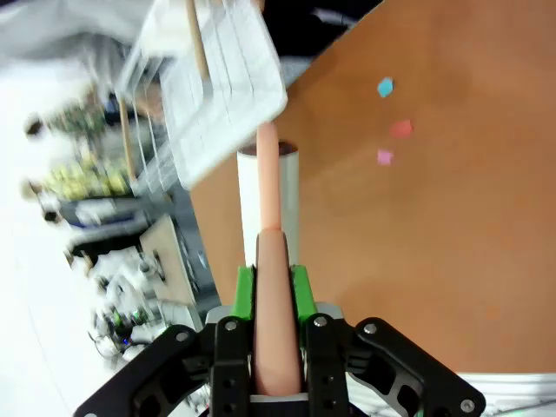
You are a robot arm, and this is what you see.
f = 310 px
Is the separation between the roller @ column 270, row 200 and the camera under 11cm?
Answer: no
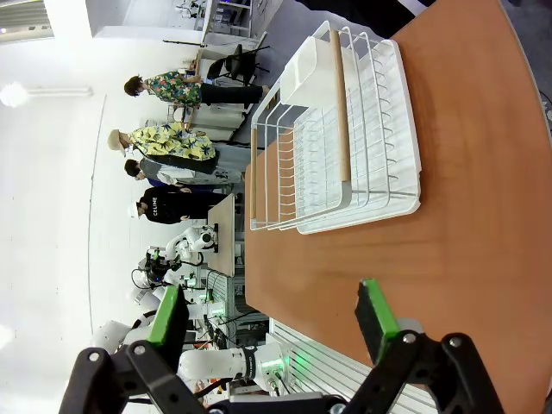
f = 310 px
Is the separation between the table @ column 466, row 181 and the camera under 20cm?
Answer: no
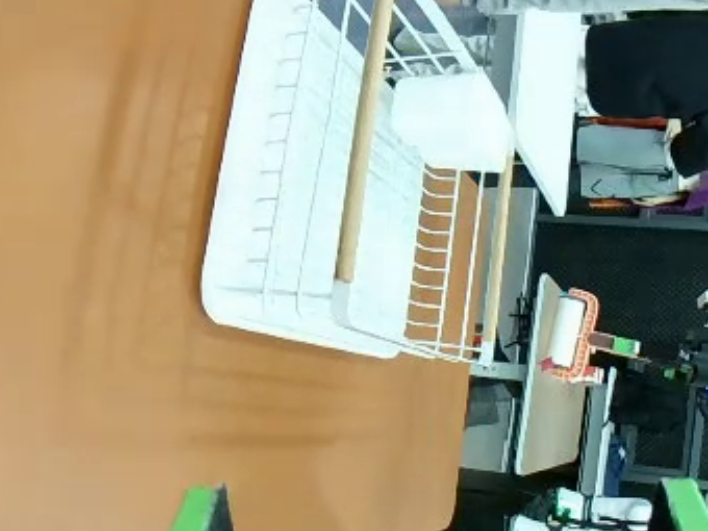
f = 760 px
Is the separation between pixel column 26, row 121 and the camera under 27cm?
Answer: no
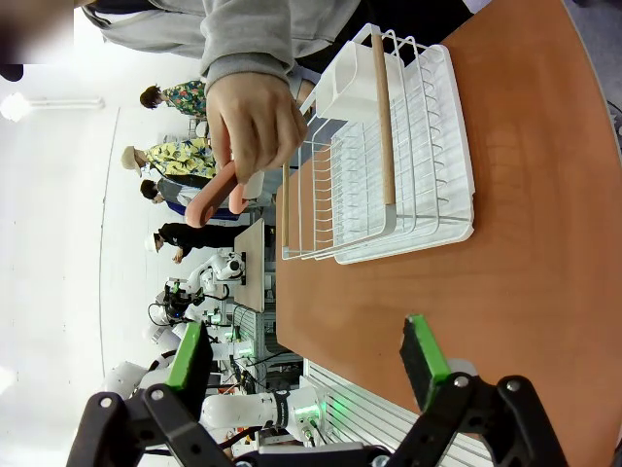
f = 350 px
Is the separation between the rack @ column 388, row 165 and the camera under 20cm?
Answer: no
